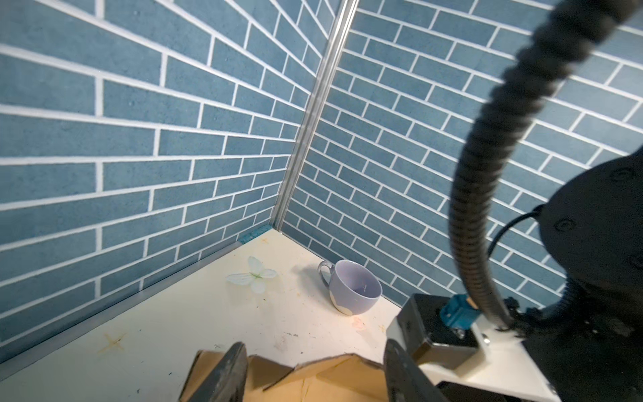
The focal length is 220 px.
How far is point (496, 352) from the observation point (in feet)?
0.471

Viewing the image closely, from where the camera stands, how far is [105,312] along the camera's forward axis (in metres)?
0.344

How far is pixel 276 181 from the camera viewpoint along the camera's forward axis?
68.3 centimetres

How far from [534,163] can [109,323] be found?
0.833 m

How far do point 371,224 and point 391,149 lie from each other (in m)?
0.205

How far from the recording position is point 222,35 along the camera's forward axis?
1.035 feet

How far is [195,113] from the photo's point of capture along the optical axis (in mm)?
334

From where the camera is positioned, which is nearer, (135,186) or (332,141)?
(135,186)

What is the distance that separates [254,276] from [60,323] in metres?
0.294

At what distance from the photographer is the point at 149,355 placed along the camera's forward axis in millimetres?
307

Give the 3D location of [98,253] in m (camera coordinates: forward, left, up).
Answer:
(0.303, 0.288, -0.042)

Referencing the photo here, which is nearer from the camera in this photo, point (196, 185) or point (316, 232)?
point (196, 185)

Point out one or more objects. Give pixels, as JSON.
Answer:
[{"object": "purple mug", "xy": [353, 290]}]

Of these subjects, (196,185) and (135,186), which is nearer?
(135,186)

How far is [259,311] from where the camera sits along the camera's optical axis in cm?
43.8

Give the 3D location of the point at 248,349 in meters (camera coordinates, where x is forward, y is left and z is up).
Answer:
(0.366, 0.104, -0.197)

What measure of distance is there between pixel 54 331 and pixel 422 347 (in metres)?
0.446

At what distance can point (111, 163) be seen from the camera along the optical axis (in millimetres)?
267
